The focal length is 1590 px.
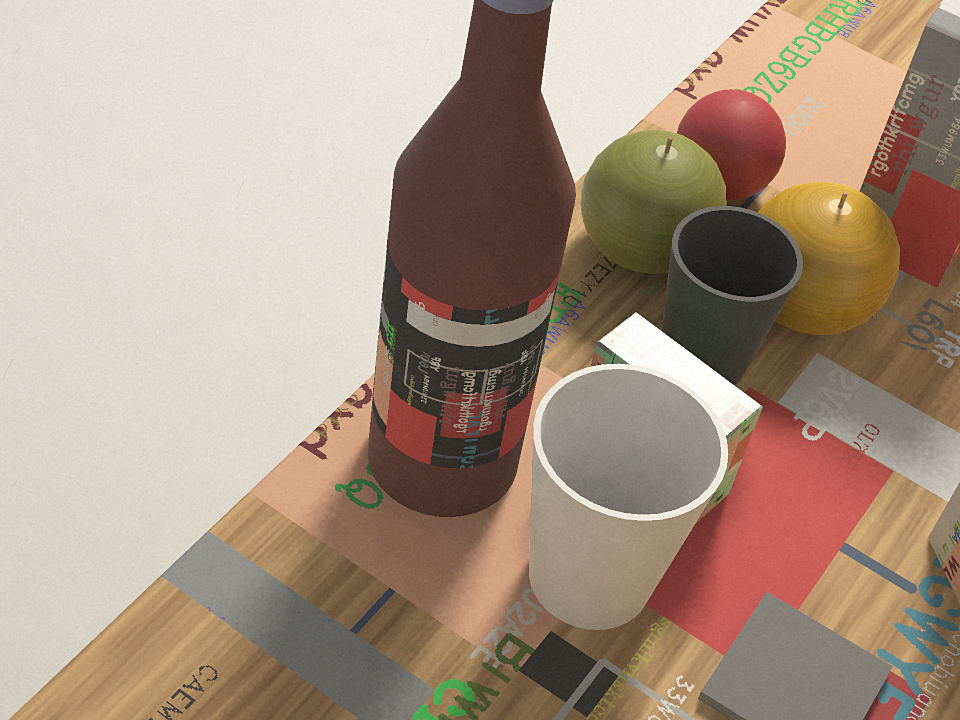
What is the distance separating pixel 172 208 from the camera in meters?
1.75

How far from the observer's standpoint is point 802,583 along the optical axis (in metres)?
0.77

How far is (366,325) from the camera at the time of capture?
1673 mm

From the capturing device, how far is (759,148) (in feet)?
2.95

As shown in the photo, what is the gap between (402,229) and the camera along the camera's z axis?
65.2cm

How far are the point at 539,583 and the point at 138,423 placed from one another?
2.945 ft

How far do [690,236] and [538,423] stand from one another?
0.605 feet

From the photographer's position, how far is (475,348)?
26.74 inches

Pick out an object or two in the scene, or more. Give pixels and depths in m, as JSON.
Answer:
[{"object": "ball", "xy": [738, 138], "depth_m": 0.896}, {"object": "tile", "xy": [793, 670], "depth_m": 0.731}]

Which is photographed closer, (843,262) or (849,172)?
(843,262)

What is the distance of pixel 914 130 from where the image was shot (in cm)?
85.7

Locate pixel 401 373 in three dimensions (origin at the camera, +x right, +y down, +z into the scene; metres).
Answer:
(-0.035, 0.006, 0.709)

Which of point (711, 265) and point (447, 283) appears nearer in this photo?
point (447, 283)

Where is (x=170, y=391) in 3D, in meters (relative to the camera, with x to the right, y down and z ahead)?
(-0.309, 0.031, 1.587)

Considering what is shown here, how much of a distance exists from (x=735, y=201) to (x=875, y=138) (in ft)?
0.39

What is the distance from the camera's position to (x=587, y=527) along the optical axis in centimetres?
66.7

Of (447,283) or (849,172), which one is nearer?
(447,283)

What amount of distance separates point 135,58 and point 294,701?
1354 millimetres
